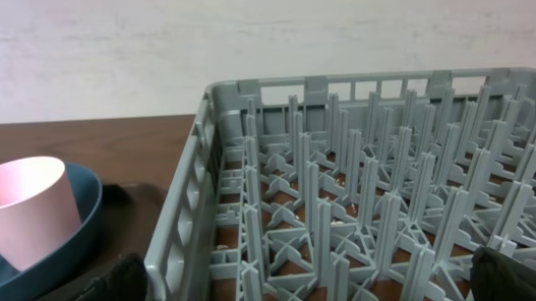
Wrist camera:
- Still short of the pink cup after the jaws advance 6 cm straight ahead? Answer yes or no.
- Yes
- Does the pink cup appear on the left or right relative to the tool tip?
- Left, no doubt.
